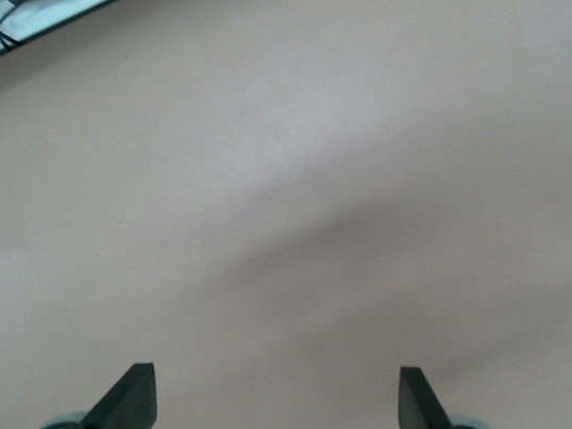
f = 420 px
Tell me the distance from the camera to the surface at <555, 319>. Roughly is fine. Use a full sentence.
Measured from the camera, the surface at <555, 319> is 51 cm away.
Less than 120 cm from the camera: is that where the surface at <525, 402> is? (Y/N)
Y
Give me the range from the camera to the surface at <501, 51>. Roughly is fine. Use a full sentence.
In camera coordinates, the surface at <501, 51> has a depth of 47 cm.
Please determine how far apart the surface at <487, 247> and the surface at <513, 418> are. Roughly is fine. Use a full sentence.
As the crow flies, the surface at <487, 247> to the surface at <513, 418> is 24 cm.
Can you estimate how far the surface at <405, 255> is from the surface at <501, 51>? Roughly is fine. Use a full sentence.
Taking depth into account, the surface at <501, 51> and the surface at <405, 255> are 26 cm apart.
